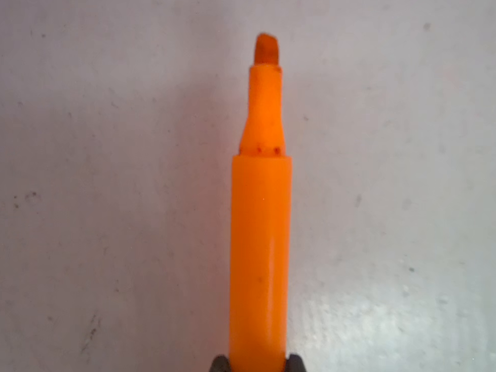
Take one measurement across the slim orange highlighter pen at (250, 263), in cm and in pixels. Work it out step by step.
Real span ≈ 1.4 cm
Edges: (230, 263), (287, 265)
Span in pixels = √((287 - 230)² + (265 - 263)²) = 57 px
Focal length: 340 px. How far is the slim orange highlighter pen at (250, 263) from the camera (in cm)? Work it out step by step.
Depth = focal length × real span / span in pixels = 340 × 1.4 / 57 = 8.4 cm
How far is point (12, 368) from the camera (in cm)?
10.6
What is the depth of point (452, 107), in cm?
11.4
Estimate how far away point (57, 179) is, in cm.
10.2
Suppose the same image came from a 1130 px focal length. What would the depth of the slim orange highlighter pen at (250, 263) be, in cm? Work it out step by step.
Depth = focal length × real span / span in pixels = 1130 × 1.4 / 57 = 27.8 cm
